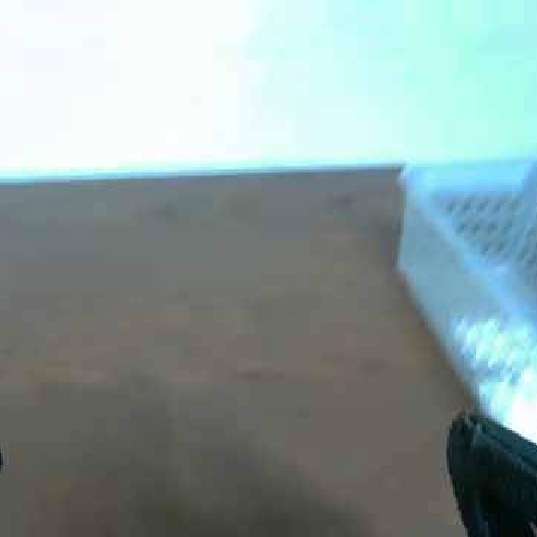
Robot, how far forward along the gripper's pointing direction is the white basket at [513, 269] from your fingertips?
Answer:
Approximately 30.9cm.
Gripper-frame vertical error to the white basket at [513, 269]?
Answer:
Shift 11.3cm down.
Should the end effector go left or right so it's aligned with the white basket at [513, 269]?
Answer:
From what I can see, right.
